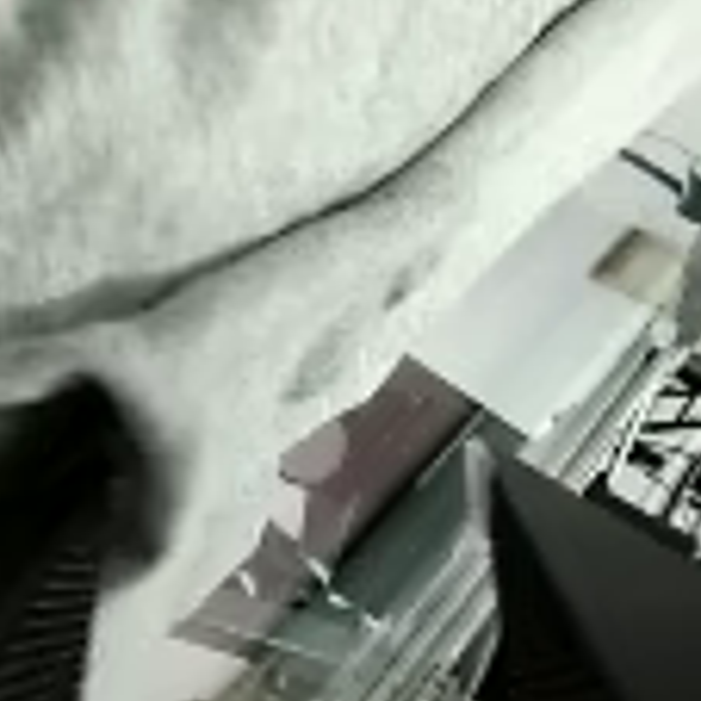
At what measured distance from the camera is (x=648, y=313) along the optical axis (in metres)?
0.872

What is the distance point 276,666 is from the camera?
560mm

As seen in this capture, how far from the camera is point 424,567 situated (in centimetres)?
64.7

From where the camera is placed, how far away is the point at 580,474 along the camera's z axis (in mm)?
843

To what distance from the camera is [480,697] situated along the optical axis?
0.868 meters

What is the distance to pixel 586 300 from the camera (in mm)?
764

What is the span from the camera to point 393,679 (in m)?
0.703

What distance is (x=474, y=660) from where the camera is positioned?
82.6 cm
